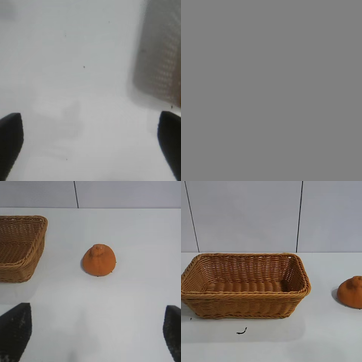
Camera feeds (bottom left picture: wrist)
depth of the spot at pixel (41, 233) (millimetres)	481
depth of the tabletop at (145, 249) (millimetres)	527
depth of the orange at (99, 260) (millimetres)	462
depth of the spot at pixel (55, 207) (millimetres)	703
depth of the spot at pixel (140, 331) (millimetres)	366
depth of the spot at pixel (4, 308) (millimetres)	418
